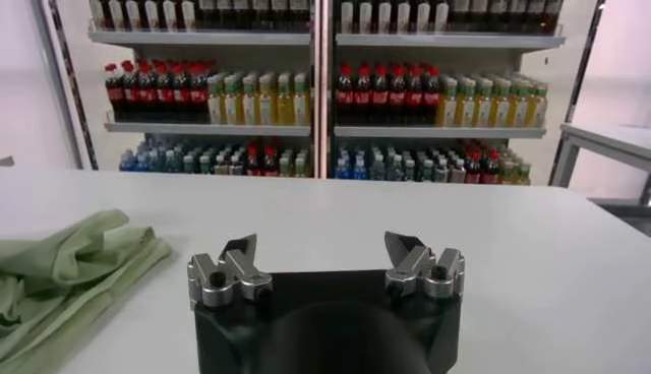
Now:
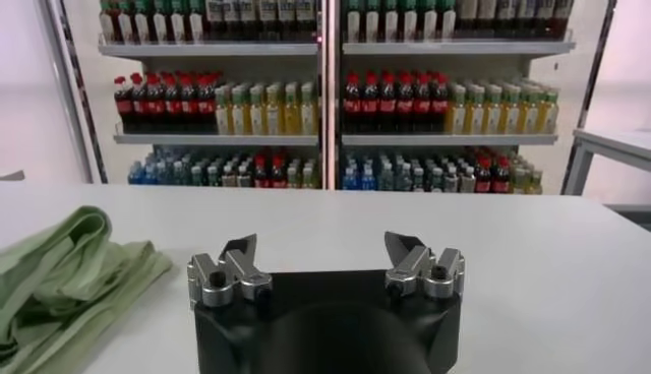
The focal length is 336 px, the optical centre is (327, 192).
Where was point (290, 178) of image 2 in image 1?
[282, 168]
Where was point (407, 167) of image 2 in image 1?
[398, 159]
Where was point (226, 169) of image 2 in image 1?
[218, 158]
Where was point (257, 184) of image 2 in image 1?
[249, 173]
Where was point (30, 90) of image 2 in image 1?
[17, 76]
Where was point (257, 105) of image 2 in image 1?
[250, 95]
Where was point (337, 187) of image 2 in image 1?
[329, 177]
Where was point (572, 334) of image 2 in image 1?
[541, 313]
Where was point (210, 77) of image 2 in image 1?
[202, 66]
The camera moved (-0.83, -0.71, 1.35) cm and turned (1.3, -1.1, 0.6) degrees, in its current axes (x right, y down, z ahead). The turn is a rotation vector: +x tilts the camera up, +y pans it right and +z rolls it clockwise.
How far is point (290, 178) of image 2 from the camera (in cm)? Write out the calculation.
Same point in image 1: (282, 168)
Lens distortion: small
With the camera's turn undone = (282, 168) rotated by (-1.3, 1.1, -0.6) degrees = (288, 176)
Shift in x = 288 − 290 = -2 px, too small to triangulate
Depth ≈ 149.1 cm
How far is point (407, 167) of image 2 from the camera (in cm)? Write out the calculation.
Same point in image 1: (398, 159)
Lens distortion: small
With the camera's turn undone = (398, 159) rotated by (-1.3, 1.1, -0.6) degrees = (404, 166)
Shift in x = 404 − 407 = -3 px, too small to triangulate
Depth ≈ 145.0 cm
